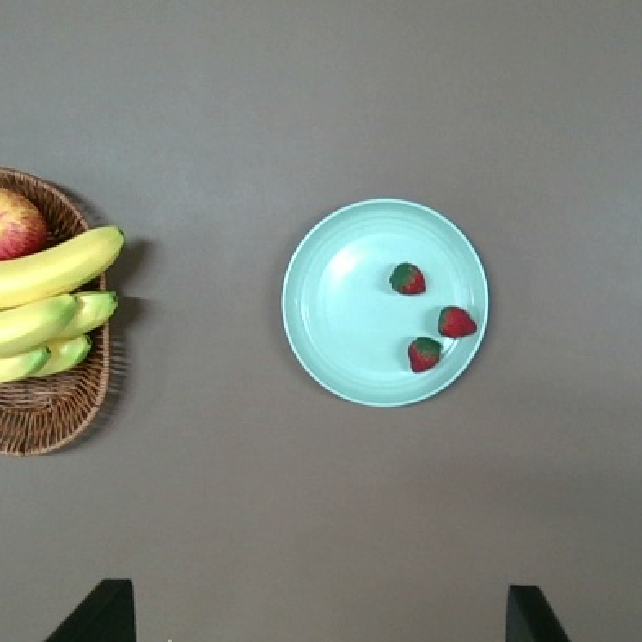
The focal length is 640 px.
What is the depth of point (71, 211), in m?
0.59
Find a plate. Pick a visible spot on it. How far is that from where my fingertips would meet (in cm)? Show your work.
Where the fingertips would meet: pixel (321, 622), depth ≈ 16.4 cm
Plate: pixel (343, 311), depth ≈ 62.9 cm
Ahead = object depth − fingertip depth = 62.9 − 16.4 = 46.5 cm
Right of the fingertips ≈ -0.7 cm
Down from the fingertips ≈ -13.3 cm
Straight-line distance = √(ahead² + right² + down²) = √(46.5² + (-0.7)² + (-13.3)²) = 48.4 cm
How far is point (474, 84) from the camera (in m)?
0.60
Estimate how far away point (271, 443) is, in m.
0.66
